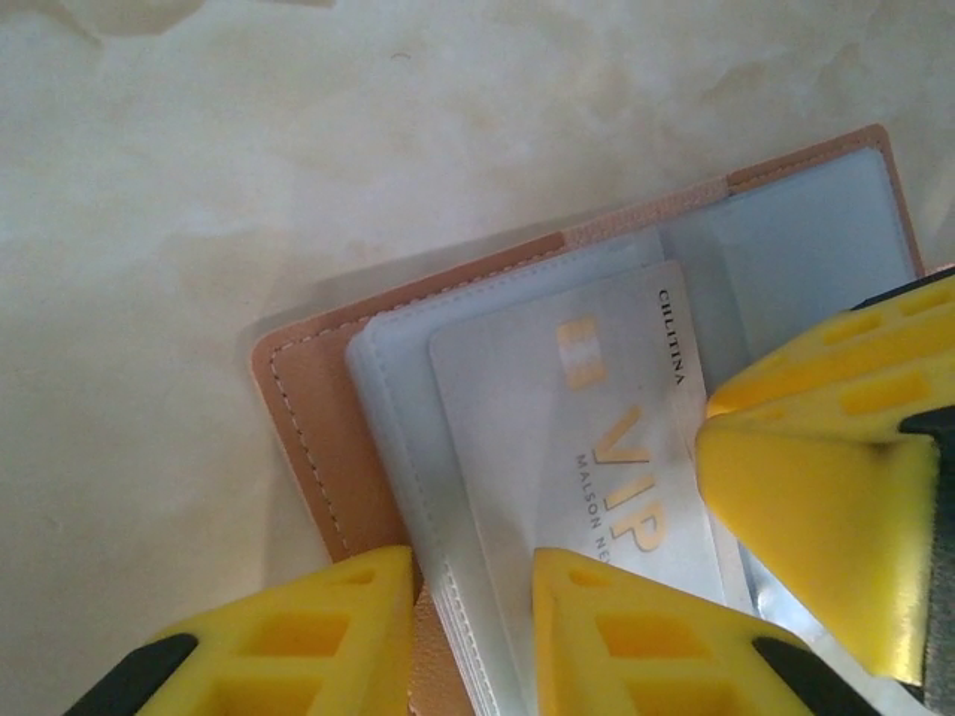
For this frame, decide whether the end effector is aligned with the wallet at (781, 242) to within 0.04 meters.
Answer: no
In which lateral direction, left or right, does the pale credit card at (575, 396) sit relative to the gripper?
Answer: right
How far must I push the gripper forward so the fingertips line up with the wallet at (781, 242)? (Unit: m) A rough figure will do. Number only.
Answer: 0.06
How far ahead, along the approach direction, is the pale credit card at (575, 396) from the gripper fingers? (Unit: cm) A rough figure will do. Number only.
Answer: 2
